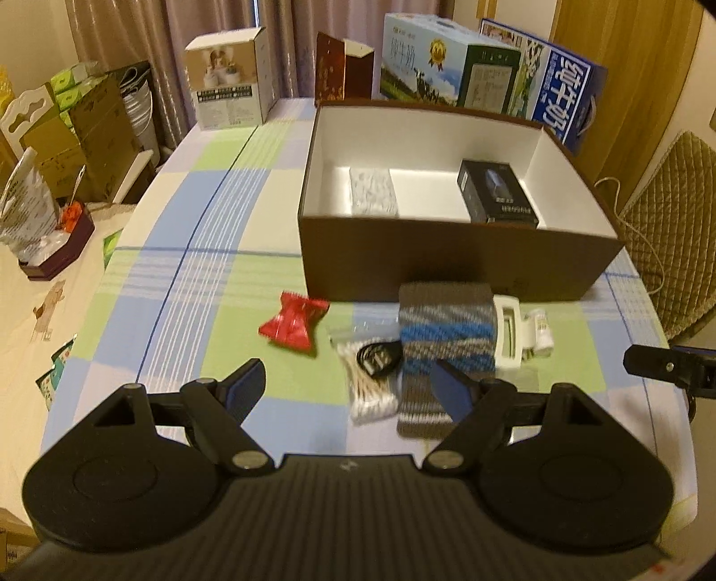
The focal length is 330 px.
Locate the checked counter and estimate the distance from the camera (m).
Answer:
(179, 250), 0.389 m

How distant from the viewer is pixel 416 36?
468mm

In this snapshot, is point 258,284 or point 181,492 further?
point 258,284

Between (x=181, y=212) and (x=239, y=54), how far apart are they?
0.961 ft

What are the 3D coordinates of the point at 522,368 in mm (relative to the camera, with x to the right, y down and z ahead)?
(178, 86, 305)

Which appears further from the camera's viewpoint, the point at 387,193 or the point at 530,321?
the point at 387,193

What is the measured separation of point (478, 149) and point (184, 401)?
19.53 inches

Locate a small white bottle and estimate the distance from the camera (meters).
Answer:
(541, 333), 0.301 meters

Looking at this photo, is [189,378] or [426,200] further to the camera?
[426,200]

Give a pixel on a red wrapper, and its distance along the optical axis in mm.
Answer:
(293, 324), 299 mm

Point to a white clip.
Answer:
[508,335]

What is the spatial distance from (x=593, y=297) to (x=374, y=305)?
0.974 feet

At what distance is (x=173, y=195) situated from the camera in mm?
452

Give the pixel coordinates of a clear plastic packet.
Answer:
(373,192)

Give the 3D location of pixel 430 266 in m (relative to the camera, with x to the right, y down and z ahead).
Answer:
(0.073, -0.017, 0.300)

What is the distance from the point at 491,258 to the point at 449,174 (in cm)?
24.6

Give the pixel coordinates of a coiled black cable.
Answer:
(378, 355)

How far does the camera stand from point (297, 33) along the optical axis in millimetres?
1101

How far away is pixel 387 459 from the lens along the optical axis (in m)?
0.06

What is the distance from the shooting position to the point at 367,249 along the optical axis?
0.28m

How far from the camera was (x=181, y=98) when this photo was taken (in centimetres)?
125.4

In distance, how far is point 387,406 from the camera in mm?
266

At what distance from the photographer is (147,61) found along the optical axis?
1046mm
